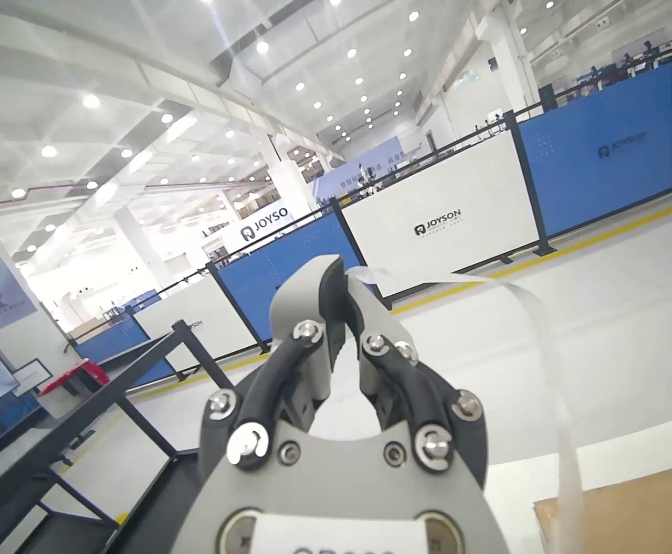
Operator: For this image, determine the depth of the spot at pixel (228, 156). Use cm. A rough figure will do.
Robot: ~516 centimeters
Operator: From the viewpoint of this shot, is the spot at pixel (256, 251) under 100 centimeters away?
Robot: no
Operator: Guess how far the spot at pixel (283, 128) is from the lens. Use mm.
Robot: ~5131 millimeters
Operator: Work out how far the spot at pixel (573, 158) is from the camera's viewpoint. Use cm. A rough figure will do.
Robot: ~183 centimeters
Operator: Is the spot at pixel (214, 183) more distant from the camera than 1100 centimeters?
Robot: no
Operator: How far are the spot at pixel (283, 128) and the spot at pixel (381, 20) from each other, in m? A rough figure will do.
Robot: ~2.51 meters
